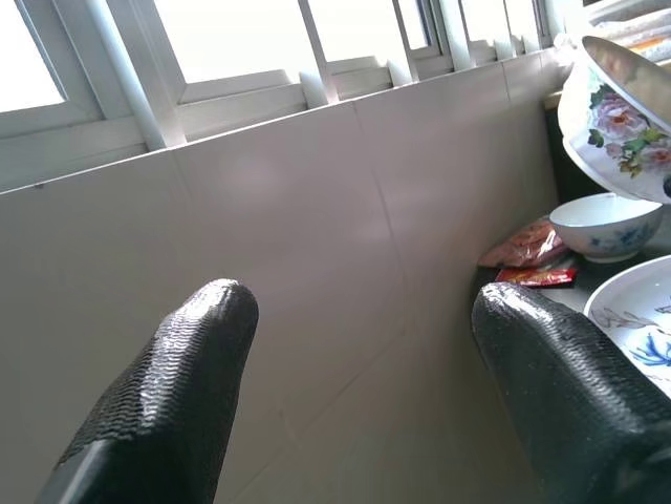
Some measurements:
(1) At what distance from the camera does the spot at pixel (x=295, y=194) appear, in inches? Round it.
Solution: The spot at pixel (x=295, y=194) sits about 14 in away.
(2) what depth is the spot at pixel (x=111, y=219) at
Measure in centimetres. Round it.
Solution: About 25 cm from the camera.
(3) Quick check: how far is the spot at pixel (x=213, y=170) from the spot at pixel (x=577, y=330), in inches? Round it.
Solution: Just about 11 in.
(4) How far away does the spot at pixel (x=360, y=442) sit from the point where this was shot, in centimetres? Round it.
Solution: 40 cm.
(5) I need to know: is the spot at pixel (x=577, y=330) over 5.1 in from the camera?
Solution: no
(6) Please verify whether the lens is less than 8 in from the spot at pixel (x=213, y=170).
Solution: no
